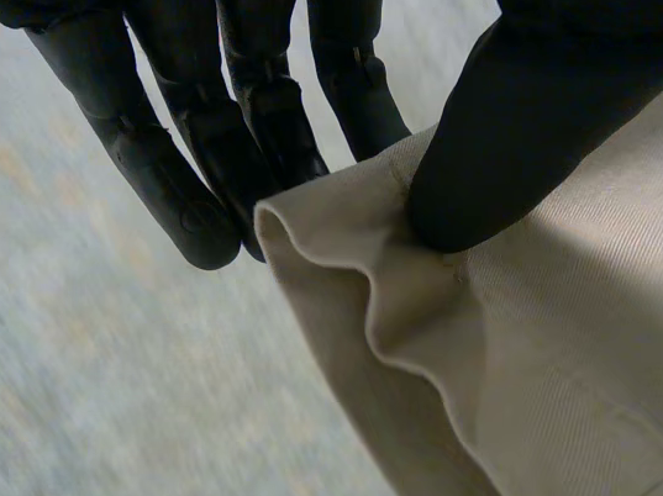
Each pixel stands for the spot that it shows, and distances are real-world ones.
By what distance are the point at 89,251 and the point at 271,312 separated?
18.4 centimetres

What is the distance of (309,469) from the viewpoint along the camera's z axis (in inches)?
18.97

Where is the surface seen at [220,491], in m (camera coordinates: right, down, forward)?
(-0.112, 0.245, 0.473)

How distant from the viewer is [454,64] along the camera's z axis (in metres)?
0.54

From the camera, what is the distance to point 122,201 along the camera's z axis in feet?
1.53

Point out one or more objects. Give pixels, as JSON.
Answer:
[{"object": "beige twill garment", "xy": [572, 375]}]

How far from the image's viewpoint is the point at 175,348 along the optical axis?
0.47 metres

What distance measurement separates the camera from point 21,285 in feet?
1.49

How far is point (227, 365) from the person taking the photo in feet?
1.56

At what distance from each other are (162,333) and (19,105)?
0.833ft

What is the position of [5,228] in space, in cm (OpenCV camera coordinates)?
(-30.9, -1.8, 45.4)

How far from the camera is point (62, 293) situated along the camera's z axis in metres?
0.46

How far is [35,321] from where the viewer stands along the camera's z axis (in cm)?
45.5

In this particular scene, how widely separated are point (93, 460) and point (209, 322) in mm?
176

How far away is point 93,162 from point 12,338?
186 millimetres
